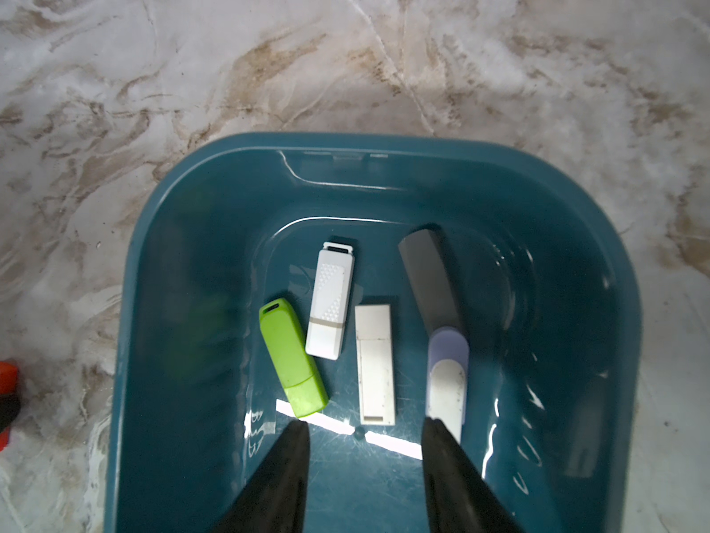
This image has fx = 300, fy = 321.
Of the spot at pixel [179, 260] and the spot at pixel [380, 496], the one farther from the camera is the spot at pixel [380, 496].
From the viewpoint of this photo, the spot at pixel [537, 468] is 116 millimetres away.
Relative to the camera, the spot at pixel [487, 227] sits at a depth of 135 millimetres.
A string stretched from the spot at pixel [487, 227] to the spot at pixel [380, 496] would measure 138 millimetres.
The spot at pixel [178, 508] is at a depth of 141 millimetres.
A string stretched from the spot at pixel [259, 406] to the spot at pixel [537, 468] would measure 136 millimetres.
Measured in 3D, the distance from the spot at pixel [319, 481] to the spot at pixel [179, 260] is 128 millimetres.
